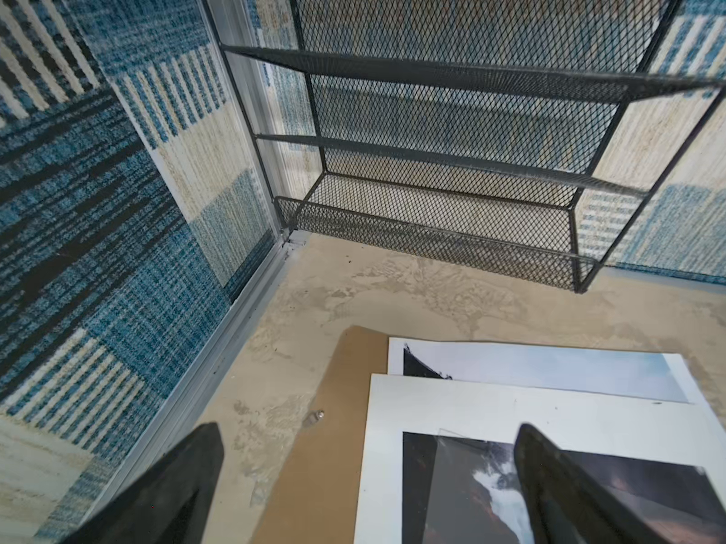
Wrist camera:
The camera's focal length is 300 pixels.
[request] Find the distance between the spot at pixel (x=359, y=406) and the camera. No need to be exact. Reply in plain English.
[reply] That's 30 cm.
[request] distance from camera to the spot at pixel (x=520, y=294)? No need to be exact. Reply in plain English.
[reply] Around 37 cm.
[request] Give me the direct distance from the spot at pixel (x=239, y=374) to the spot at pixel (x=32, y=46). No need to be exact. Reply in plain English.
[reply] Just about 30 cm.
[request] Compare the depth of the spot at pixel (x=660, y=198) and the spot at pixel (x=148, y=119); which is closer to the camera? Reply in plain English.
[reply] Going with the spot at pixel (x=148, y=119).
